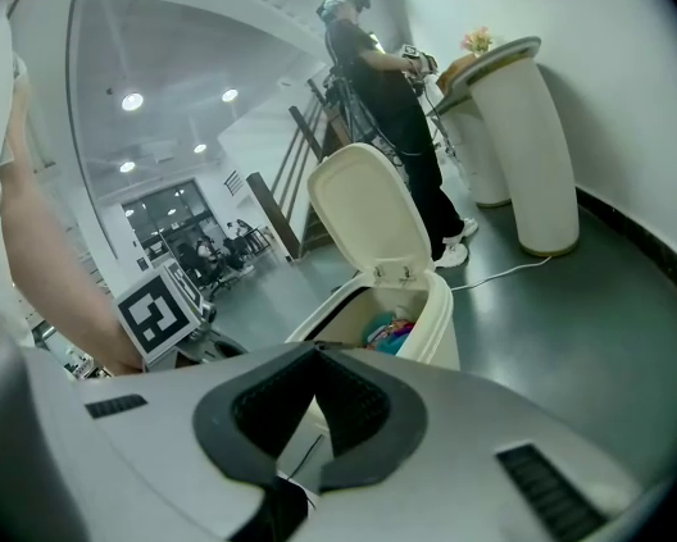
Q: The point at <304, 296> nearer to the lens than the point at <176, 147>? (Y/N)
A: Y.
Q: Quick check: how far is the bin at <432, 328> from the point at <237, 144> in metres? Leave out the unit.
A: 3.07
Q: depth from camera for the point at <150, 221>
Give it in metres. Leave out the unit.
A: 4.30
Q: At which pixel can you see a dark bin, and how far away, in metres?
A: No dark bin in view.
